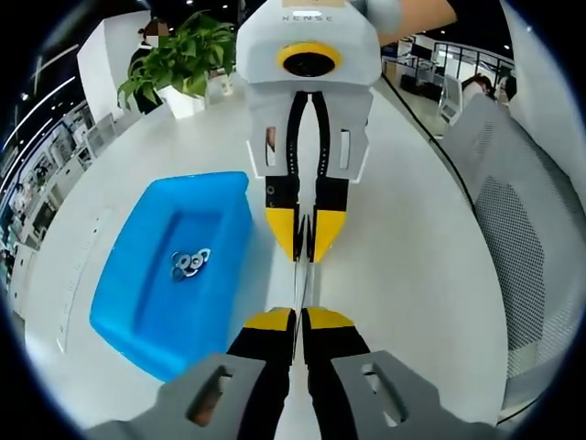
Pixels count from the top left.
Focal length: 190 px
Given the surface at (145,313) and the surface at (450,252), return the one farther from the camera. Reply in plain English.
The surface at (450,252) is deeper.
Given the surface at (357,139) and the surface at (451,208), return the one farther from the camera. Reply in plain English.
The surface at (451,208) is deeper.
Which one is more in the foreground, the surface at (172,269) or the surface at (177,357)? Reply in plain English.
Should be the surface at (177,357).
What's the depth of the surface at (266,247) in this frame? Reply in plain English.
6.8 inches.
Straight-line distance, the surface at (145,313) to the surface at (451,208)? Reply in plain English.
That's roughly 14.2 inches.
